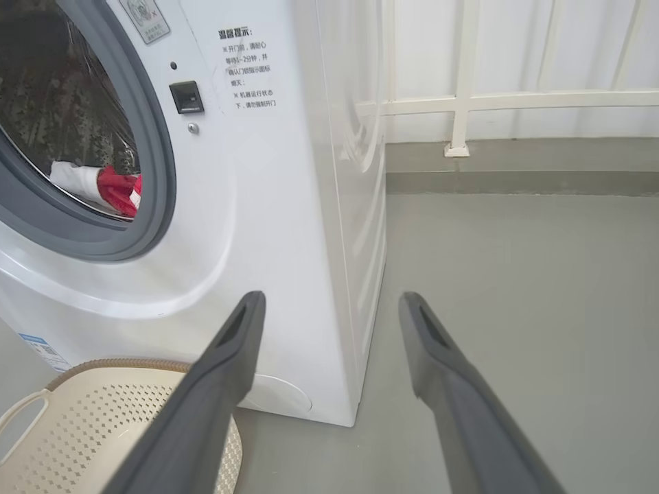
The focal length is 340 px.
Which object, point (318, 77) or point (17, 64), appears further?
point (17, 64)

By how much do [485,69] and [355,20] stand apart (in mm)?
747

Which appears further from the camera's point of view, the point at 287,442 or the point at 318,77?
the point at 287,442

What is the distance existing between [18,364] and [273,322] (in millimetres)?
674

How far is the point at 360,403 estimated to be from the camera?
0.491 m

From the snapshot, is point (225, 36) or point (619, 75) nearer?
point (225, 36)

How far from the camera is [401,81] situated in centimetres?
92.8

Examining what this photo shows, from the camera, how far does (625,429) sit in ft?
1.368

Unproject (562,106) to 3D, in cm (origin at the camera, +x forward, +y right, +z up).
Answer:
(86.7, 60.6, 36.7)

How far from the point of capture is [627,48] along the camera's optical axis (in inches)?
30.42

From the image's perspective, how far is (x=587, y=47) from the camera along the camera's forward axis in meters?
0.816

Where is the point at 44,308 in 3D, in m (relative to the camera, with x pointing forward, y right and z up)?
(0.447, -0.400, -0.086)

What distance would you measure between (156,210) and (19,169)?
252mm

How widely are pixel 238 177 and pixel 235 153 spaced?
19mm

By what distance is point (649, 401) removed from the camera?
44.2 centimetres

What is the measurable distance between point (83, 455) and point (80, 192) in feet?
1.232

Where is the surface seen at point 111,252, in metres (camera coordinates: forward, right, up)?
(0.366, -0.246, -0.006)

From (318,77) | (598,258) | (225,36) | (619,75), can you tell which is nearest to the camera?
(225,36)

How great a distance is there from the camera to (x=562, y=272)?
0.663 meters

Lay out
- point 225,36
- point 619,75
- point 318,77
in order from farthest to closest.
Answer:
point 619,75, point 318,77, point 225,36

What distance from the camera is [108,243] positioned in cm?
35.9

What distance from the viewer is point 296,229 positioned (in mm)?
263

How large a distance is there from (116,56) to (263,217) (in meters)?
0.154
